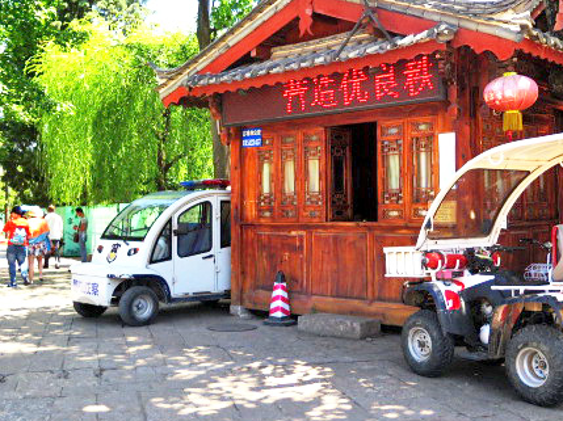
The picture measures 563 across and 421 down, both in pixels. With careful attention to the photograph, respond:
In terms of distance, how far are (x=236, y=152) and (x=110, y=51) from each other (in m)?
12.2

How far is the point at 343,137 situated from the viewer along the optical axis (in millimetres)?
10424

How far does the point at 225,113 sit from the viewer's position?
11.0 meters

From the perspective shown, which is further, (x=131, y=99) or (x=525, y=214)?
(x=131, y=99)

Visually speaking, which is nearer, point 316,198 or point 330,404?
point 330,404

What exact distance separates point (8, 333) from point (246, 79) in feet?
16.5

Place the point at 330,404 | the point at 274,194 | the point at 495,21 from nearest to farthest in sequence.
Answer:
1. the point at 330,404
2. the point at 495,21
3. the point at 274,194

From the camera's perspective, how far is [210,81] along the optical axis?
10.3 metres

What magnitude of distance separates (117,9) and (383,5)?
93.1ft

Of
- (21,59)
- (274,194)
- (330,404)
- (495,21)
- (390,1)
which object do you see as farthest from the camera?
(21,59)

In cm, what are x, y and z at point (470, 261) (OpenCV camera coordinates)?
(195, 53, 673)

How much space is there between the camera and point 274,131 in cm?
1039

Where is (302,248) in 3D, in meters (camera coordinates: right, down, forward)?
(0.32, 0.58, 10.00)

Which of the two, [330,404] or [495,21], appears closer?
[330,404]

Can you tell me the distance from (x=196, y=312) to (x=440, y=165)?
17.1 ft

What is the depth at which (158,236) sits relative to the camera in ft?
34.1

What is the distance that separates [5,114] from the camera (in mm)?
16247

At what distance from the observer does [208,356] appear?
25.7 feet

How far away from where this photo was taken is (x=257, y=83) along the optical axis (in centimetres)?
976

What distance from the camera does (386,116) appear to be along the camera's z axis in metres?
8.96

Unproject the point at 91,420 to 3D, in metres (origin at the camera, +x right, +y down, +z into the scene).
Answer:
(-1.55, 1.70, 5.41)

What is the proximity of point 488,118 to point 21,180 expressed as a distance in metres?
27.6

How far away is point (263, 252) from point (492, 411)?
5.54 meters
